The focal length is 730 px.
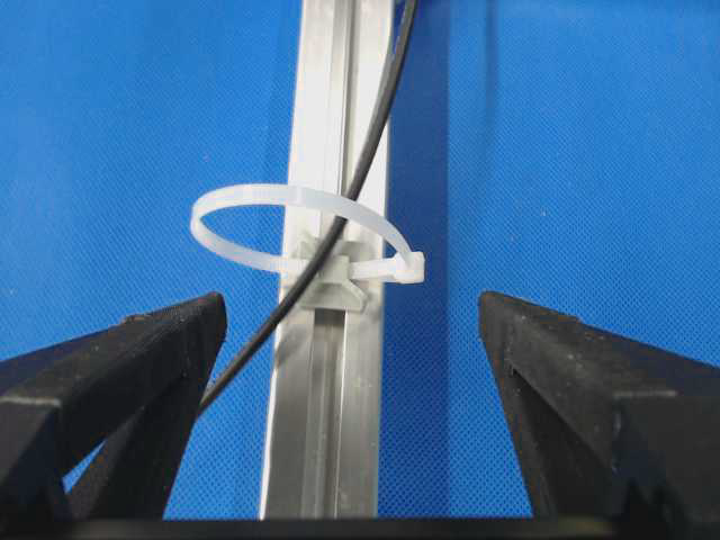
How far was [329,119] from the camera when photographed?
224 millimetres

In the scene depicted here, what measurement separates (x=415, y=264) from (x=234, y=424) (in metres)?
0.073

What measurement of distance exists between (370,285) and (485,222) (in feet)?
0.201

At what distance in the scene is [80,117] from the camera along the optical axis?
0.250 metres

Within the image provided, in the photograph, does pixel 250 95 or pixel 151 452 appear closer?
pixel 151 452

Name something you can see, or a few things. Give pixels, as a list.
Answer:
- wire (338, 225)

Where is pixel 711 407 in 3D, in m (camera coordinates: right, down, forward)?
(0.040, 0.014, 0.082)

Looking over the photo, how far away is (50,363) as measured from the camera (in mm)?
98

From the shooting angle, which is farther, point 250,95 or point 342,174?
point 250,95

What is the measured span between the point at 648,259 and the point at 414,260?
0.094 meters

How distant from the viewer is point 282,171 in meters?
0.246

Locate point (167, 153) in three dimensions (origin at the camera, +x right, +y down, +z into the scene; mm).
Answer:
(-63, -43, 246)

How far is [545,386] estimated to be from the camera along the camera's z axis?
0.372 ft

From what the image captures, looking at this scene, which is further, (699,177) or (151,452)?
(699,177)

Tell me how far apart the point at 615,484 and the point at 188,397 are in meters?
0.081

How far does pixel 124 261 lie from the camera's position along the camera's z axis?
231 mm

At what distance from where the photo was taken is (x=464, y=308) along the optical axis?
23.3cm

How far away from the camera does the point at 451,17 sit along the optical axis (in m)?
0.276
